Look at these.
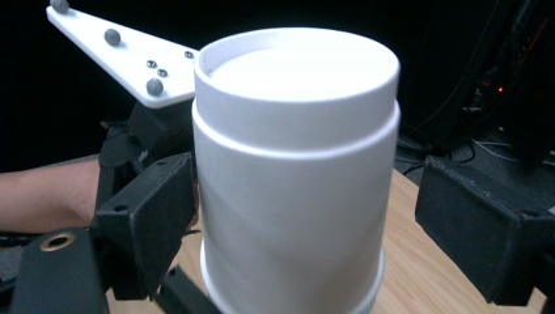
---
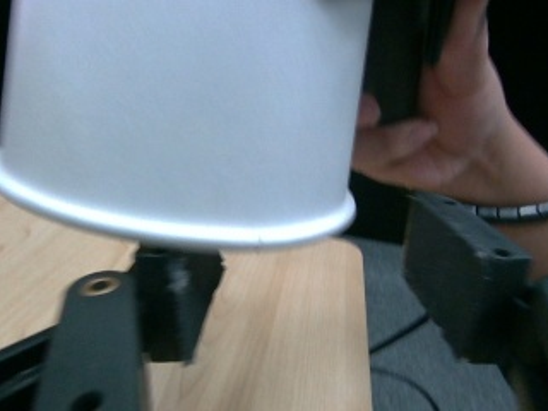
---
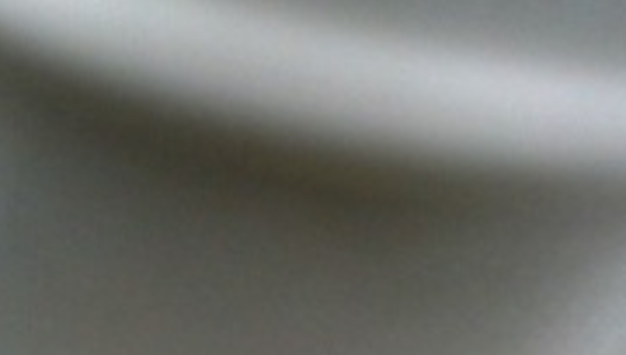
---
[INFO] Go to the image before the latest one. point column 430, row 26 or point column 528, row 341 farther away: point column 430, row 26
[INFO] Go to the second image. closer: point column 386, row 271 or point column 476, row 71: point column 476, row 71
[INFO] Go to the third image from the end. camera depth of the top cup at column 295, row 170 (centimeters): 7.4
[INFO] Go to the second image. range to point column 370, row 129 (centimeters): 15.6
